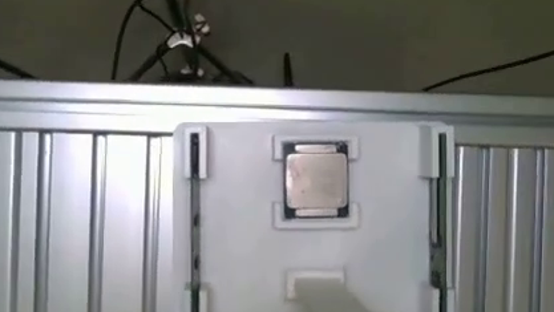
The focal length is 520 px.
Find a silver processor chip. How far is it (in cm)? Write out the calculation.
Position in the image: (316, 166)
Opposite edges: (315, 144), (317, 217)
Apparent size = sqrt((317 - 315)^2 + (217 - 144)^2) = 73 px
Physical size: about 5.0 cm
Depth = focal length * physical size / apparent size = 520 * 5.0 / 73 = 35.6 cm
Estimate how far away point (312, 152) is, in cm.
35.8
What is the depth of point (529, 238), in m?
0.378
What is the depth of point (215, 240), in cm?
36.9
